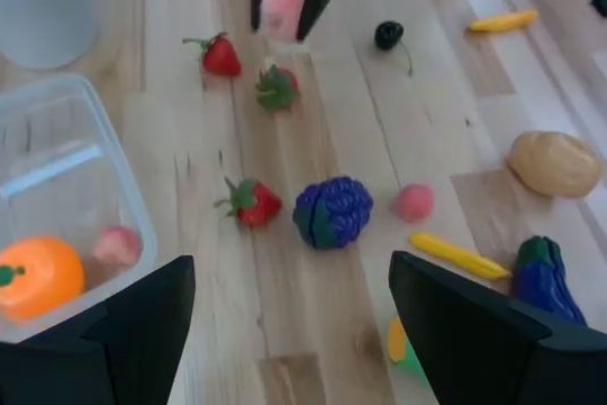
1. Work out how far the small pink ball at pixel [415, 200] is from the camera's viewpoint.
1. 0.156 metres
2. 0.263 metres
2
2. The toy orange: how far in front of the fingers, along the direction the hand points?
1. 0.467 metres
2. 0.265 metres
3. 0.086 metres
4. 0.151 metres
3
3. i need the depth for the tan potato
1. 0.259 metres
2. 1.032 metres
3. 2.058 metres
4. 0.517 metres
1
